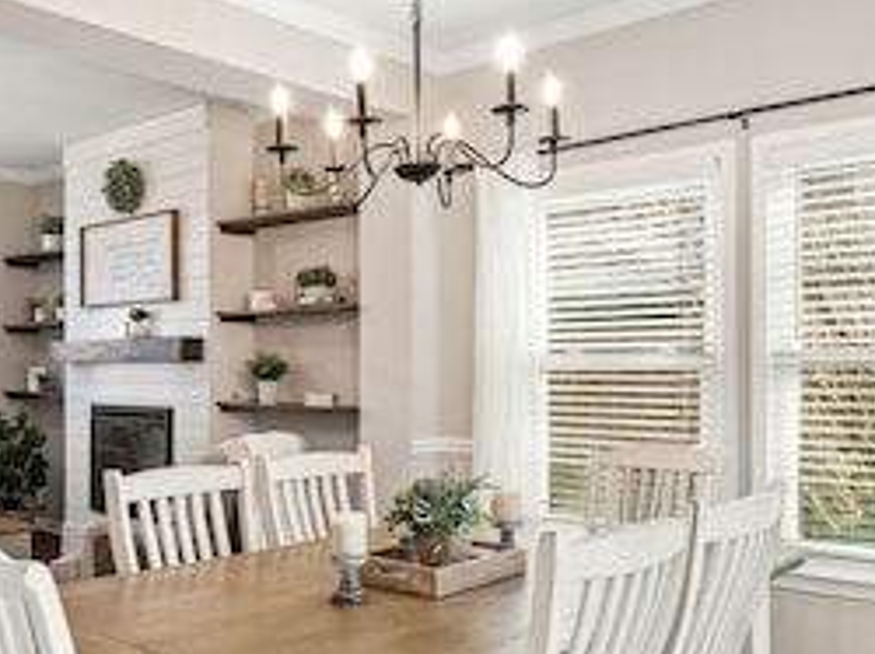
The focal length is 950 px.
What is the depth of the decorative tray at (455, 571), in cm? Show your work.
Opposite edges: (363, 577), (525, 568)
Physical size ≈ 38.7 cm
Size in the image = √((525 − 363)² + (577 − 568)²) = 162 px
Distance = focal length × physical size / size in the image = 950 × 38.7 / 162 = 226.9 cm
